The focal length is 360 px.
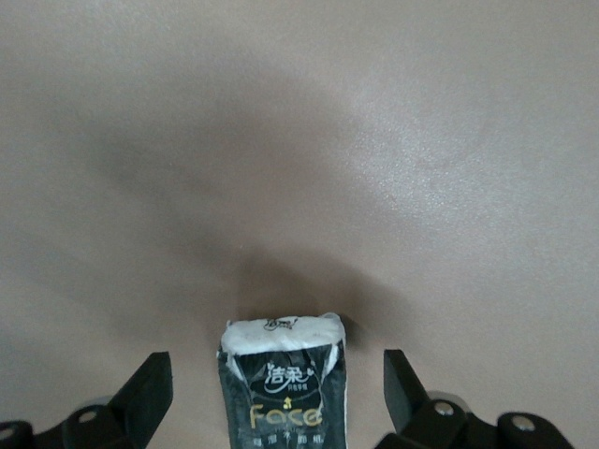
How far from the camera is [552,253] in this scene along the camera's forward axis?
0.514 ft

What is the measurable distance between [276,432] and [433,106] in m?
0.145

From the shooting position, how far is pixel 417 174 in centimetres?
15.3

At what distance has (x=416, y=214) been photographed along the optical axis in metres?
0.156

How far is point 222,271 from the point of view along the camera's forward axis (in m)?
0.164

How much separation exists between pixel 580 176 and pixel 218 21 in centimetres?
16.2

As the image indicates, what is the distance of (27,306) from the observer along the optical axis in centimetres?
17.0

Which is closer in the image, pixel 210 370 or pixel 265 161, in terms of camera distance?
pixel 265 161

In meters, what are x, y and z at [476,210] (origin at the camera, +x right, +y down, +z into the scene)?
(0.075, -0.007, 0.154)

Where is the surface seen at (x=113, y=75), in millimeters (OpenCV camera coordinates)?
(-78, -62, 148)

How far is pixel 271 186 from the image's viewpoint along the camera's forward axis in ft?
0.510

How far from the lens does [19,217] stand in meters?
0.162

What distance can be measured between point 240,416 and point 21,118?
0.509 ft

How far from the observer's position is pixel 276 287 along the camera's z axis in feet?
0.540

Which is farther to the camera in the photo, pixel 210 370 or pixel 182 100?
pixel 210 370

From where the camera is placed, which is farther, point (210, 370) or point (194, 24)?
point (210, 370)

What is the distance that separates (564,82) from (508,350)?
0.385ft
